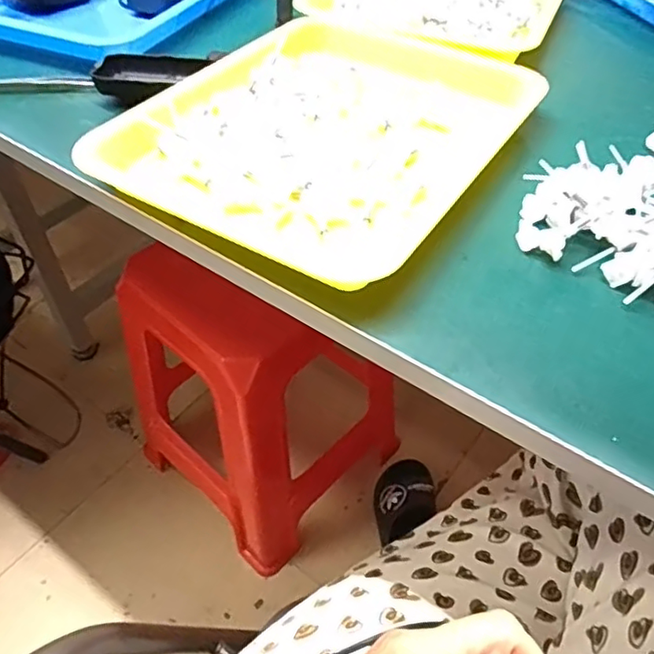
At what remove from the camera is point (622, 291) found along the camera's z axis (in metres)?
0.370

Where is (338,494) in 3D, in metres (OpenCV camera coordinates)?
(0.020, 0.300, 1.043)

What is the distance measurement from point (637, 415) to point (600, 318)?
7.1 centimetres

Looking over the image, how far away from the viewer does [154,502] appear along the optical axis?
1046mm

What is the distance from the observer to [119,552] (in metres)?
1.001

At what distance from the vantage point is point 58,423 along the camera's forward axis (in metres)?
1.154

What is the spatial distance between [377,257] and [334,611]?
262 millimetres

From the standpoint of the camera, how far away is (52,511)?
104.3 centimetres

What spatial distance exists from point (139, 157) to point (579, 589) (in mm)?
464

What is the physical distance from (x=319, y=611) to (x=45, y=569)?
74.4 centimetres

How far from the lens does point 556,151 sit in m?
0.480

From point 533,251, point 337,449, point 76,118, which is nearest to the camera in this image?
point 533,251

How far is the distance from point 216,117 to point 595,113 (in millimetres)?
331

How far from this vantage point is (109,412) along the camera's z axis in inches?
46.37

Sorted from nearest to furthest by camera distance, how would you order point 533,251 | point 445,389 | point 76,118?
point 445,389, point 533,251, point 76,118

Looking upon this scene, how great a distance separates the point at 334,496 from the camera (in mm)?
1042

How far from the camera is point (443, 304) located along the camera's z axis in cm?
36.5

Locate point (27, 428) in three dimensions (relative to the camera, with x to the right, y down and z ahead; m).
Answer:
(-0.570, 0.193, 1.118)

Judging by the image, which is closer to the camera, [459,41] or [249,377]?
[459,41]

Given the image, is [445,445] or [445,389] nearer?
[445,389]

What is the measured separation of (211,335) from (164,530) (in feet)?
1.595

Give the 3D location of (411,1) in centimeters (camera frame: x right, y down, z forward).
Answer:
(9.1, -34.7, 62.6)
